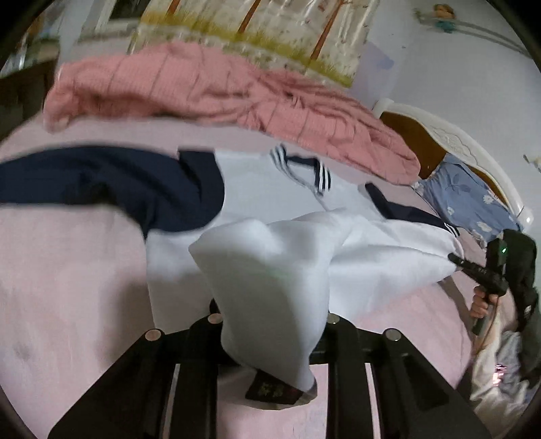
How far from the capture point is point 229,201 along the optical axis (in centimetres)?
30.0

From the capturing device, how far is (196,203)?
265mm

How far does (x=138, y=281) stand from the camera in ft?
0.534

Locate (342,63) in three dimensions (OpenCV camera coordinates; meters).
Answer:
(0.468, -1.037, 0.966)

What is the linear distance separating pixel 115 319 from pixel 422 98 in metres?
1.870

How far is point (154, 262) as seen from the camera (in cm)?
17.9

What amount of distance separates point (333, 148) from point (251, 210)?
0.530 metres

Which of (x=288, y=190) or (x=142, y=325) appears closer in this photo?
(x=142, y=325)

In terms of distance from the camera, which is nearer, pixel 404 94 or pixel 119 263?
pixel 119 263

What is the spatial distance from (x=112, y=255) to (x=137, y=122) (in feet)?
1.392

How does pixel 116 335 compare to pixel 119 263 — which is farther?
pixel 119 263

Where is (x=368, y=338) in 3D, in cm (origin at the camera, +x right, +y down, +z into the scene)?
(4.0, 4.5, 6.8)

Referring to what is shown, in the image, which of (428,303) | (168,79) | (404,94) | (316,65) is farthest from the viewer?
(404,94)

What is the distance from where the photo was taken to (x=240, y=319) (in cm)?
6.9

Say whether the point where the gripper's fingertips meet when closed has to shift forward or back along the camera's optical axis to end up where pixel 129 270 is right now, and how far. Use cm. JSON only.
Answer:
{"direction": "forward", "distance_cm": 3.5}

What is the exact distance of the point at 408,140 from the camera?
3.747ft

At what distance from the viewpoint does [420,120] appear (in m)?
1.044

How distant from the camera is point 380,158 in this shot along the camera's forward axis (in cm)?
80.5

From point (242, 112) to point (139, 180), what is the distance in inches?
17.75

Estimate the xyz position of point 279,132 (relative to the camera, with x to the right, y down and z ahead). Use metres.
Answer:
(0.035, -0.305, 0.634)

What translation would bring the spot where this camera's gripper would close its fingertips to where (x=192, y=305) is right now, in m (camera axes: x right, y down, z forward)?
(-0.064, 0.032, 0.026)

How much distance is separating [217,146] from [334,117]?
20.35 inches

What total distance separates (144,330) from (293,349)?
0.461 feet

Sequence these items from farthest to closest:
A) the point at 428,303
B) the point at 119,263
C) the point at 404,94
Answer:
the point at 404,94 → the point at 428,303 → the point at 119,263

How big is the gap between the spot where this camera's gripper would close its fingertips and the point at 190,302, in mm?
78

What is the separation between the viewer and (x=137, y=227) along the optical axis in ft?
0.671

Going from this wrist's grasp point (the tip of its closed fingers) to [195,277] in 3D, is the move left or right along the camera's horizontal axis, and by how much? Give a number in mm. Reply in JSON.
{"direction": "left", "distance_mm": 67}
